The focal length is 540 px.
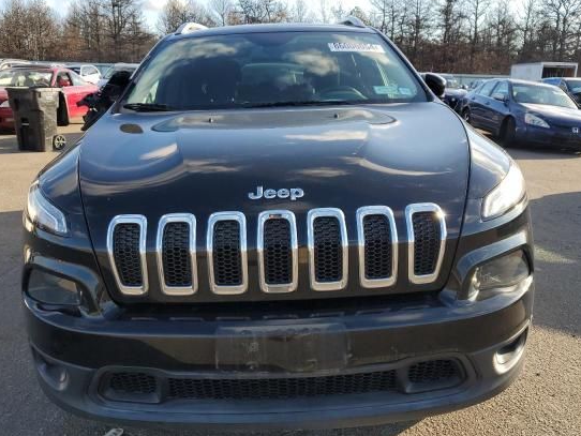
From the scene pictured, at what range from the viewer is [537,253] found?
472cm

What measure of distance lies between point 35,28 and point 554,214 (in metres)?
68.8

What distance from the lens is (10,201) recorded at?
6.48 metres

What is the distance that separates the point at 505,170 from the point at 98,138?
69.2 inches

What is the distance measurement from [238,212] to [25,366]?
1829 mm

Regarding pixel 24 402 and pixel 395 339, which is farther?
pixel 24 402

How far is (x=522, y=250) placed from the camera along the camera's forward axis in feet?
6.56

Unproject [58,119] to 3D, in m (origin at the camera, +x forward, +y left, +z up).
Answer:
(13.65, 5.83, 2.48)

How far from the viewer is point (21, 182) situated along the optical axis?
755cm

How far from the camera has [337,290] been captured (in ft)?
5.92

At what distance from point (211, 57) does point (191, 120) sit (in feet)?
3.02

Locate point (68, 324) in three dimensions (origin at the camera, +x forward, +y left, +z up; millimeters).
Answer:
(1832, 752, -359)

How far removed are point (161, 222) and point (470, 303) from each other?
1076mm

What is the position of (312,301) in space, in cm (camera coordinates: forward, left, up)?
(184, -7, -28)

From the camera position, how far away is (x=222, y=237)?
69.4 inches

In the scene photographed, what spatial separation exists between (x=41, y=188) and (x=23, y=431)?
1092 millimetres

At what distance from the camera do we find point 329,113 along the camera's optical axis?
2757 mm

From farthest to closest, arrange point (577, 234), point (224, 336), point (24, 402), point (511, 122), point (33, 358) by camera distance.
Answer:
1. point (511, 122)
2. point (577, 234)
3. point (24, 402)
4. point (33, 358)
5. point (224, 336)

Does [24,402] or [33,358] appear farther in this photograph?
[24,402]

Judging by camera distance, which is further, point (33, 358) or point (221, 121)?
point (221, 121)

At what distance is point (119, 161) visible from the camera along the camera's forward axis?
2134 mm

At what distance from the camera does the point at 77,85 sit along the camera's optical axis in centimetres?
1446

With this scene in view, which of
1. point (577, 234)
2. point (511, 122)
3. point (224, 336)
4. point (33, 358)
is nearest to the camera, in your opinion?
point (224, 336)
